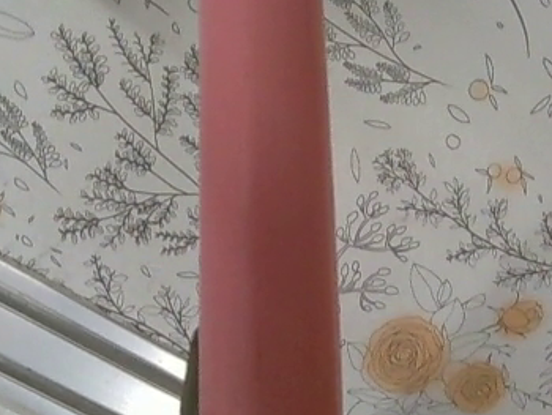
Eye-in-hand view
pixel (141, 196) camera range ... 0.253 m.
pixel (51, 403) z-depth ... 0.267 m.
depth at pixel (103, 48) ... 0.239 m.
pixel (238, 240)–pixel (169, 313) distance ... 0.218 m.
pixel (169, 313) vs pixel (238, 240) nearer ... Pixel (238, 240).
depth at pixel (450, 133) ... 0.262 m.
